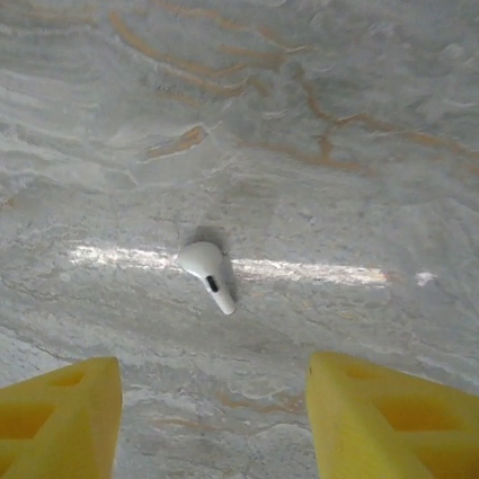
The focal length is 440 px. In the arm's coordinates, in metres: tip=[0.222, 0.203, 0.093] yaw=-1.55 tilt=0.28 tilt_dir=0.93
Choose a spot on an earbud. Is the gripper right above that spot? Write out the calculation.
Earbud: pixel (207, 274)
Spot straight below the gripper: (260, 244)
Error right in the image ≈ -0.020 m
Error up in the image ≈ -0.014 m
Image right, in the arm's axes = (cos(yaw), sin(yaw)) = (cos(-1.55), sin(-1.55)) = (0.021, -1.000)
Image up, in the arm's axes = (-sin(yaw), cos(yaw)) = (1.000, 0.021)
Move = error right * image right + error up * image up = -0.020 * (0.021, -1.000) + (-0.014) * (1.000, 0.021) = (-0.014, 0.020) m
Goal = tip + move = (0.222, 0.203) + (-0.014, 0.020) = (0.208, 0.223) m
Length of the move = sqrt((-0.014)^2 + 0.020^2) = 0.024 m
Lined up (within 0.02 m)? 0.024 >= 0.02, so no
